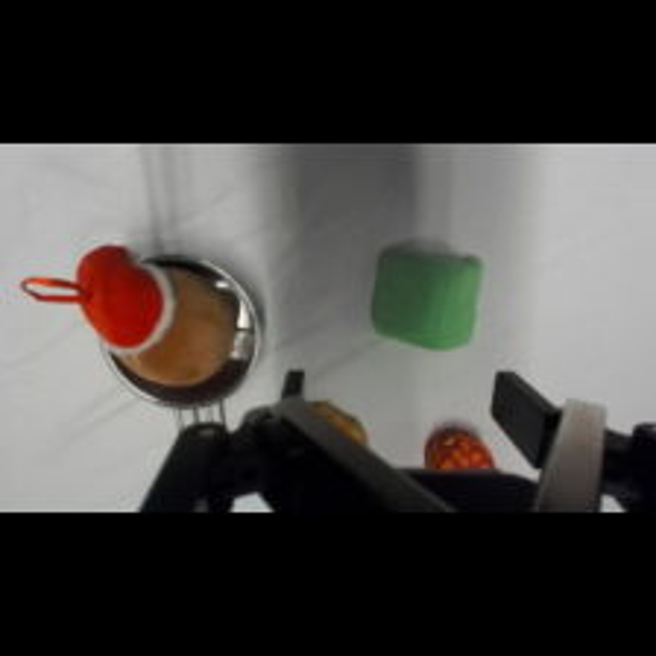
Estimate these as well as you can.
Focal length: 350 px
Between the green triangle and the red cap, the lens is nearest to the red cap.
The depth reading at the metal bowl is 32.4 cm.
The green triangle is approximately 9.3 cm in width.
